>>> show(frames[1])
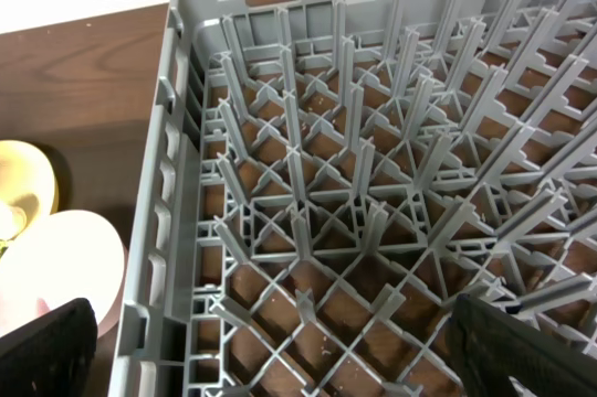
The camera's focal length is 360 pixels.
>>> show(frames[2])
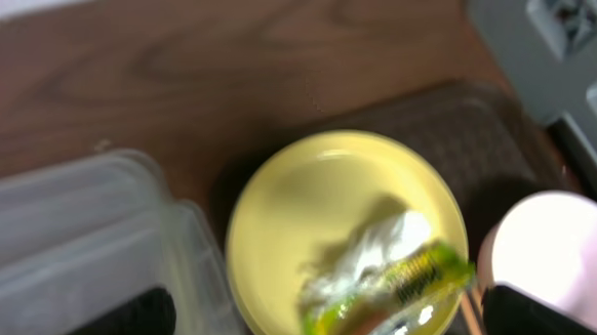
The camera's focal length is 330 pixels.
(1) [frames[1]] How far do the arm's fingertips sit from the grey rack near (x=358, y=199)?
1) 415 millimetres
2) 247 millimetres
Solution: 2
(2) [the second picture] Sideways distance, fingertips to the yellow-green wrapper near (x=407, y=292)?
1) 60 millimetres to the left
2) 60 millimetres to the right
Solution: 2
